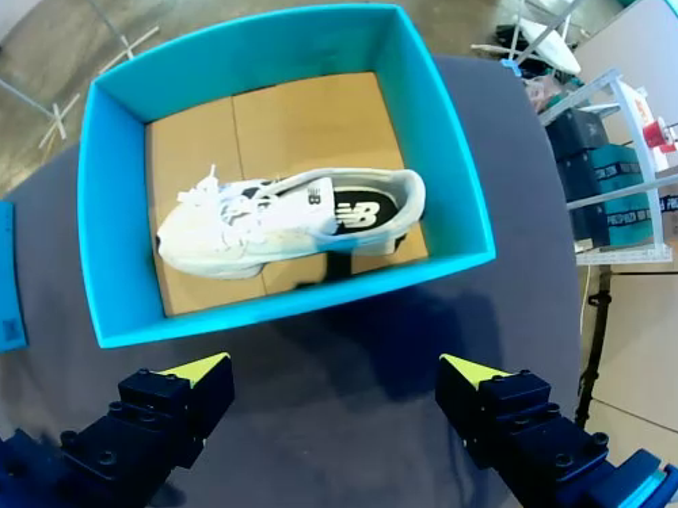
> What is the depth value of the white shoe seen at column 278, row 222, in cm?
Estimated at 24.3 centimetres.
> Let me check the distance from the spot at pixel column 130, row 221 to the white shoe seen at column 278, row 222. (in cm)
Straight line: 20.5 centimetres.
> What's the range from the camera to the spot at pixel column 312, row 251, in cm?
About 26.2 centimetres from the camera.
> Pick the farther one: the spot at pixel column 446, row 137 or the spot at pixel column 357, row 98.
The spot at pixel column 357, row 98, by depth.
> If I'm looking through this camera, how far away is the spot at pixel column 126, row 209, in cm?
Estimated at 27.2 centimetres.
> camera to the spot at pixel column 254, row 118 distance pls
(in cm)
That's 34.3 centimetres.
> is the spot at pixel column 130, row 221 behind the spot at pixel column 509, row 159 depth-wise
no
> Report the point-to-point distance between the spot at pixel column 312, row 251 and the spot at pixel column 357, row 98. (in cm)
The distance is about 24.3 centimetres.
